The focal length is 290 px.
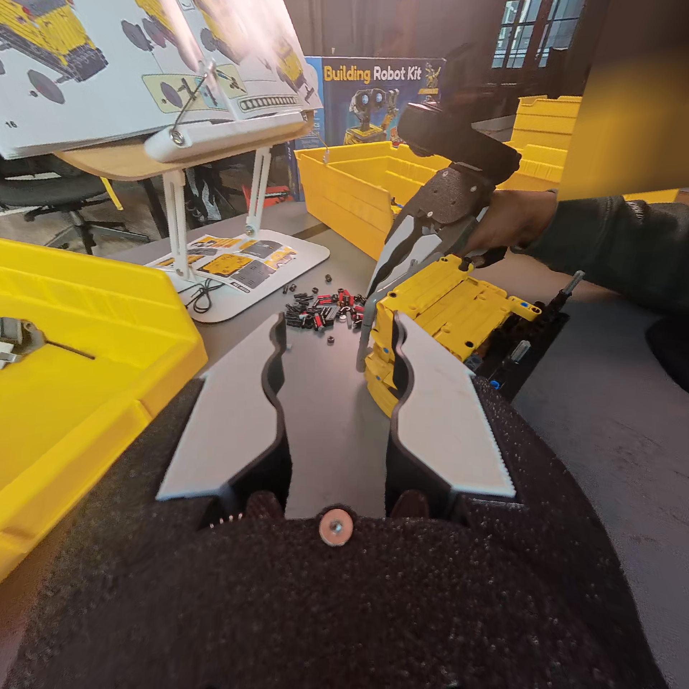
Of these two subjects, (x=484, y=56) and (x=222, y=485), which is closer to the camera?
(x=222, y=485)

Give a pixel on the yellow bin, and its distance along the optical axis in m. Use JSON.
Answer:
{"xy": [73, 357], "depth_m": 0.272}

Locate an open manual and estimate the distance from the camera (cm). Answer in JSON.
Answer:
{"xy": [130, 67], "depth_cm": 20.0}

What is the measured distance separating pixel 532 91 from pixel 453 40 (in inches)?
106.32

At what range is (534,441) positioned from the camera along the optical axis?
0.239 ft

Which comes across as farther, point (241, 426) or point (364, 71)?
point (364, 71)

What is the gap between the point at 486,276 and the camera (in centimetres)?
39.6

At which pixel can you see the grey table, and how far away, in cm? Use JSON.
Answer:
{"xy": [328, 410], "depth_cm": 23.6}

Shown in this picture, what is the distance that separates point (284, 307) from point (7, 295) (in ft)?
0.821

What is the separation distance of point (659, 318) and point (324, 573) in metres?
0.460

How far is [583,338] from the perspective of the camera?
304 mm

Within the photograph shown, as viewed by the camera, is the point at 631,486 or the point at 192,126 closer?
the point at 631,486

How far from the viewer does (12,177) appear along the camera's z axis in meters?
1.641

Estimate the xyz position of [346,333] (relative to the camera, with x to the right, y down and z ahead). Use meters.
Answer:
(0.002, -0.012, 0.308)

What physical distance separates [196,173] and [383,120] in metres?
1.893

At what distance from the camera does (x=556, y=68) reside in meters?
2.671

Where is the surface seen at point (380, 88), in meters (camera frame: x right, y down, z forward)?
(0.069, -0.482, 0.545)

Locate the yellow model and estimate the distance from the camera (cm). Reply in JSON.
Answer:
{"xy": [447, 309], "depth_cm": 19.7}

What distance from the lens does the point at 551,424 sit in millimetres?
228

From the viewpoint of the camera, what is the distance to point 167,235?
177.4cm

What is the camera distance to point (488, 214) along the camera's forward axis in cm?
28.3
